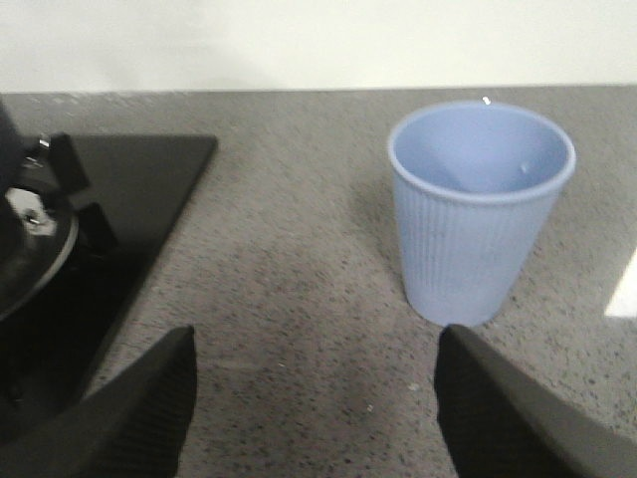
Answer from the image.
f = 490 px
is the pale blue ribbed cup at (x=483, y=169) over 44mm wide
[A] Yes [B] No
[A]
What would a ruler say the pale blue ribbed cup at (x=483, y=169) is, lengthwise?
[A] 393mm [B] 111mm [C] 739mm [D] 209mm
[B]
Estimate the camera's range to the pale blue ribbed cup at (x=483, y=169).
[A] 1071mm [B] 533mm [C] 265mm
[C]
